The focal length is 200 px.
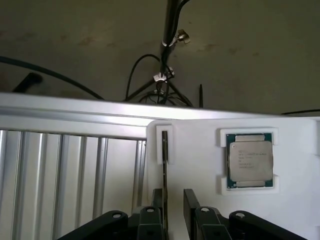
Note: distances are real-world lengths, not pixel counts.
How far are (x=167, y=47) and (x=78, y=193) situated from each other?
303mm

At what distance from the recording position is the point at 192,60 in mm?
1057

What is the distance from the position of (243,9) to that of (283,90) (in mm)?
498

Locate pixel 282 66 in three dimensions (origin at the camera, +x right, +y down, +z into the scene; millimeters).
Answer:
(676, -307, 1074)

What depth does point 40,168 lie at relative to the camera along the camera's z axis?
19.9cm

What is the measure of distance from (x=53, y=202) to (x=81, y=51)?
1001 mm

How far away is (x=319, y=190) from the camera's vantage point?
199 mm

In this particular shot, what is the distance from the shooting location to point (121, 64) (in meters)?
1.04

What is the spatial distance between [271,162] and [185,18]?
1.07 meters

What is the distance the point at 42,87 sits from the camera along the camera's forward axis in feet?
3.29

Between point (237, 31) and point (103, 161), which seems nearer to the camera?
point (103, 161)

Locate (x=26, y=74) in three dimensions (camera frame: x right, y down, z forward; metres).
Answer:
(-0.690, -0.250, 1.011)

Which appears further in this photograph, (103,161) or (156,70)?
(156,70)

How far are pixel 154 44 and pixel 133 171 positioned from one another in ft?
3.18

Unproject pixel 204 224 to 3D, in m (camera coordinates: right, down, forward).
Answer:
(0.020, 0.045, 0.086)

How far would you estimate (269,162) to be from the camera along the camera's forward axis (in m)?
0.18

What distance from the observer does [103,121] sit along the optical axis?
7.94 inches

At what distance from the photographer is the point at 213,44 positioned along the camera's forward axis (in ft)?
3.50

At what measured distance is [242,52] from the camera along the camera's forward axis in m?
1.07

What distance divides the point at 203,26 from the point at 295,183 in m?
1.06

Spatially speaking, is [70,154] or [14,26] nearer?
[70,154]
